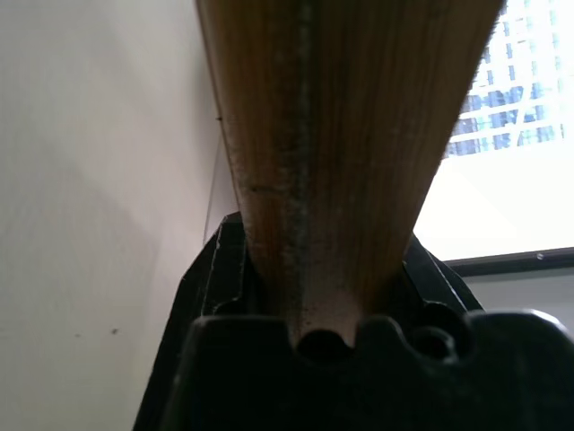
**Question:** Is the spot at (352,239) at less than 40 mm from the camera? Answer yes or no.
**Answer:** no

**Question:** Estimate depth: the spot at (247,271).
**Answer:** 70 mm

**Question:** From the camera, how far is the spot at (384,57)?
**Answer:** 50 mm

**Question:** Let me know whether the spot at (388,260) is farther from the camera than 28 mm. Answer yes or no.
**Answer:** yes

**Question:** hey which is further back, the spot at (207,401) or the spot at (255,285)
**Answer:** the spot at (255,285)

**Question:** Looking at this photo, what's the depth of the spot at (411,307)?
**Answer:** 67 mm

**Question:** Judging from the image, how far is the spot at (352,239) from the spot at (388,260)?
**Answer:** 9 mm

